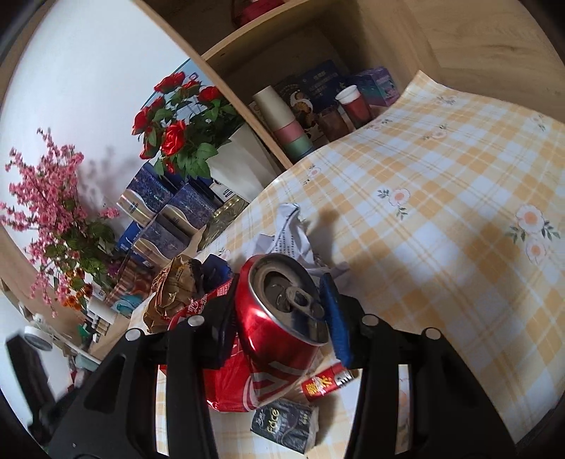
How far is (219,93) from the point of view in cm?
42.3

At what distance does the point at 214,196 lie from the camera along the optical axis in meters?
0.778

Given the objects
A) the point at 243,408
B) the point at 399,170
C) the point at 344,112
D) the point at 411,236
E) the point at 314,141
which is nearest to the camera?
the point at 243,408

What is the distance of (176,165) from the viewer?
52.0cm

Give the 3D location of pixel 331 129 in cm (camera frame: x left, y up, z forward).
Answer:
(-12.7, 25.5, 52.5)

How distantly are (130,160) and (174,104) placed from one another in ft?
1.613

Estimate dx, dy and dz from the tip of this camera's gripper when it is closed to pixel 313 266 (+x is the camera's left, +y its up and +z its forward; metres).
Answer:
(-0.031, -0.005, 0.093)

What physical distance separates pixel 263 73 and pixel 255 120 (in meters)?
0.369

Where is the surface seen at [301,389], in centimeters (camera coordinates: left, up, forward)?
(-1.7, -15.0, 15.8)

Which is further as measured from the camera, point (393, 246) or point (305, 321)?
point (393, 246)

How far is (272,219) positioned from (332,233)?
0.159 metres

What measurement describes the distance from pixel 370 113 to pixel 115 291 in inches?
41.02

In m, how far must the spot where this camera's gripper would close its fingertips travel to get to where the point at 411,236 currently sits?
0.160

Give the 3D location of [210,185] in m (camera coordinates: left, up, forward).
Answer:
(0.264, 0.149, 0.760)

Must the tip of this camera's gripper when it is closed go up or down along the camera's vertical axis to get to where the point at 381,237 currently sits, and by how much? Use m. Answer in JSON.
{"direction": "up", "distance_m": 0.023}

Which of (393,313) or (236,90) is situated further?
(236,90)

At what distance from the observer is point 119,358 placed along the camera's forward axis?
4.8cm

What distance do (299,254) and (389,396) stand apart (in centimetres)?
19.8

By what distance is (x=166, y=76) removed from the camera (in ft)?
1.939

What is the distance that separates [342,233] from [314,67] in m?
0.654

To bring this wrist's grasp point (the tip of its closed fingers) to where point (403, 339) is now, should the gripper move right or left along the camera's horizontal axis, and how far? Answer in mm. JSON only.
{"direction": "right", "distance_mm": 46}

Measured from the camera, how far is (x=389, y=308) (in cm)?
17.3

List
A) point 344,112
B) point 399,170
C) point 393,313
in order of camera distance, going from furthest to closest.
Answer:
point 344,112
point 399,170
point 393,313

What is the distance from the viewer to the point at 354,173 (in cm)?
35.2

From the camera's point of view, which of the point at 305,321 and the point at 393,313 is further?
the point at 393,313

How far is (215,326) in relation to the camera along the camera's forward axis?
7.4 cm

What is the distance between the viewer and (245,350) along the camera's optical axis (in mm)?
84
